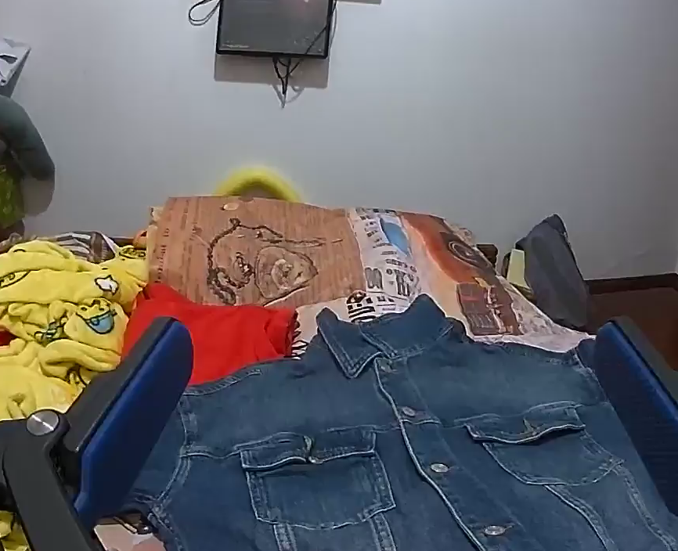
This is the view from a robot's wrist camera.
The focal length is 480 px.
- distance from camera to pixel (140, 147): 165.1 cm
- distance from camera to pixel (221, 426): 48.9 cm
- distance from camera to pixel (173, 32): 149.5 cm
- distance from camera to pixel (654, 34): 160.3 cm
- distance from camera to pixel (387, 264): 89.2 cm
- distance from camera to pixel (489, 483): 37.2 cm
